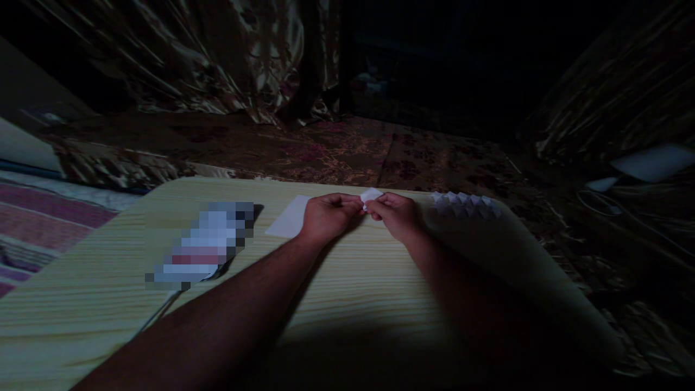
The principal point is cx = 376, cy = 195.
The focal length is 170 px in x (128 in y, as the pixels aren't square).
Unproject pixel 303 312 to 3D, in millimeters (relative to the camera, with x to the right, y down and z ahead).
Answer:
(-93, 198, 220)

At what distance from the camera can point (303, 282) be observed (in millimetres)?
235

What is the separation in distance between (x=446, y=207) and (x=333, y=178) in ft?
1.511

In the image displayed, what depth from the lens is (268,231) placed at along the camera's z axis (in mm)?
300

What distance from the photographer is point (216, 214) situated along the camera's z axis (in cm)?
27.4

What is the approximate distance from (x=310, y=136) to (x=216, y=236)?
83.7cm

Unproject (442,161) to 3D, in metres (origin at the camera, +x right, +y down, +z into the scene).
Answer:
(0.370, -0.267, 0.963)

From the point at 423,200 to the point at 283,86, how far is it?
1.002 metres

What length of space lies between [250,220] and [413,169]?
71.9cm

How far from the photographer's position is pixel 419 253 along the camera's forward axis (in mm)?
262

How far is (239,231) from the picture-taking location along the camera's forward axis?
0.301m

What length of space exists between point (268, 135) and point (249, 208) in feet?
2.501

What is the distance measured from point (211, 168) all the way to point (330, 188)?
1.923ft

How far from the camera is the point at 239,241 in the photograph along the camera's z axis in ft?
0.986

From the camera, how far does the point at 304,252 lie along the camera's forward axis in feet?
0.763

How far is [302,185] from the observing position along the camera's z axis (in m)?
0.410

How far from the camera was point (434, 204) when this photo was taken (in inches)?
16.41

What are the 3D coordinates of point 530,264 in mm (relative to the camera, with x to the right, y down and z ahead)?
(280, 162, 312)
